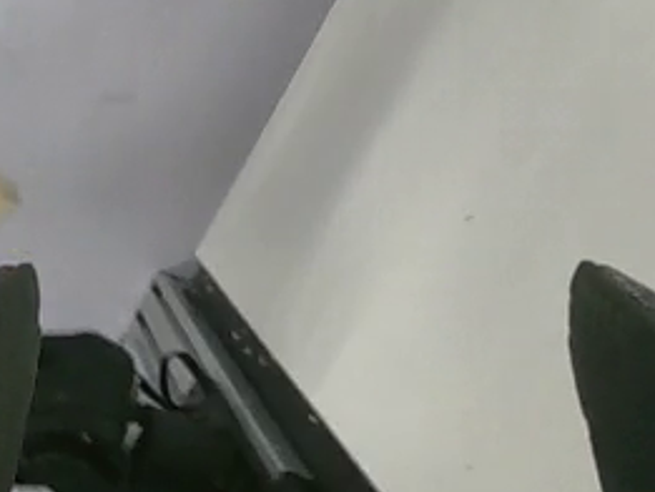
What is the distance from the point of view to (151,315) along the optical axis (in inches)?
35.10

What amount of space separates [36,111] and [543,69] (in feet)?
1.59

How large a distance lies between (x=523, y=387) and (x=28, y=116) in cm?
55.9

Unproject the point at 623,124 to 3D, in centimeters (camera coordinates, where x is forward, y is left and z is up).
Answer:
(45.5, -13.7, 5.7)

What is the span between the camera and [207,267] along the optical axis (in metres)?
0.83

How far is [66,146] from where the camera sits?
33.93 inches

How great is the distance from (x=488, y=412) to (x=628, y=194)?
0.12 m

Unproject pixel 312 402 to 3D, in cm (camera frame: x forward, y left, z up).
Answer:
(59.3, 0.9, -9.2)

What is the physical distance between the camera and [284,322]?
0.67 meters

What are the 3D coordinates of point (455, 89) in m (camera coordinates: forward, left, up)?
(0.600, -0.078, 0.097)

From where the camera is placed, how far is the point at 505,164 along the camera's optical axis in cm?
52.2

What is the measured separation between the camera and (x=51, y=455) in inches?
21.43

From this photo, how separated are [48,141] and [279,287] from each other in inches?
11.43

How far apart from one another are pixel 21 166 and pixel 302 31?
281 millimetres

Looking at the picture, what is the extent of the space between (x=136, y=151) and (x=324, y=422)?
401 millimetres

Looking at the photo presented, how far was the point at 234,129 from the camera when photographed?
2.975ft

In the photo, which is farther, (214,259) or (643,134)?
(214,259)

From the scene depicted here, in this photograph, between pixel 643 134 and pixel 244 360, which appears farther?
pixel 244 360

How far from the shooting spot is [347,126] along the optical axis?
2.339 feet

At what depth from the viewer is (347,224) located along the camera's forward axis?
2.130 feet
